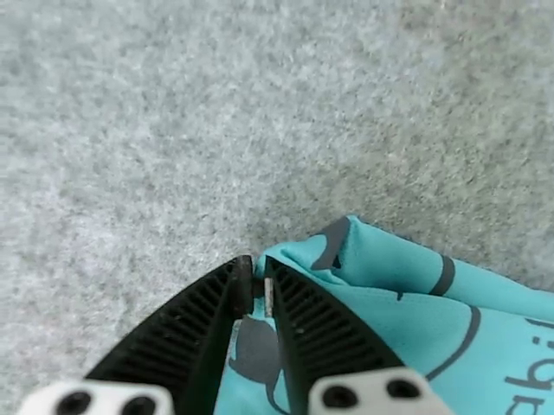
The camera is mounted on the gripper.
Camera-to-point 144,292 range, in centimetres?

13.4 cm

how about point 315,20, is it farther than 5.3 cm from the camera
Answer yes or no.

Yes

What's the camera's distance to point 48,367, in centimetres?

13.8 cm

From this vantage point, how far off is point 383,375, in centimetres?

7.7 cm

Could you estimate how far point 103,226 is from the camera, in centimetres?

12.8 cm

What depth would a depth sensor at the camera report for point 75,250, in centimetres?

12.9 cm

